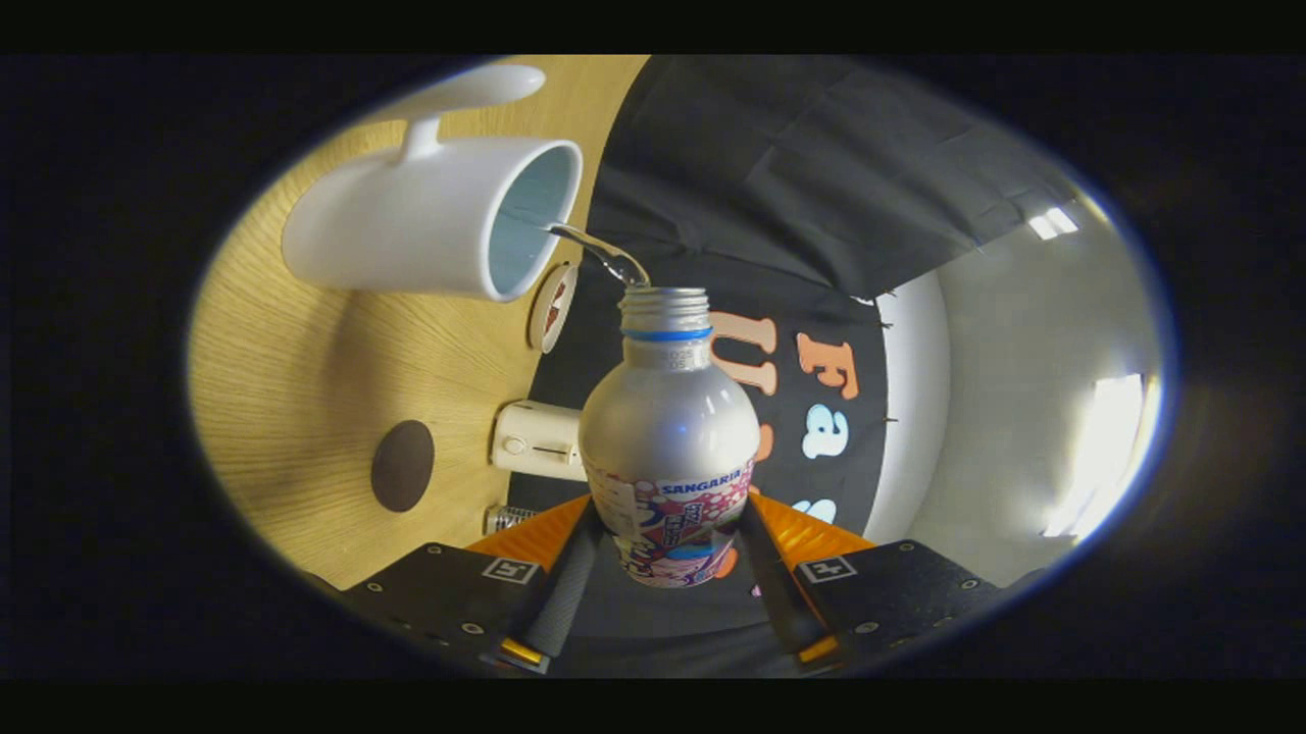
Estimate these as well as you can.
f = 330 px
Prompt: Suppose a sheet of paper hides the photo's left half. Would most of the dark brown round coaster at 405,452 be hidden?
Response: yes

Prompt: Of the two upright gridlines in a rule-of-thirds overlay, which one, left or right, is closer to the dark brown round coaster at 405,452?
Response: left

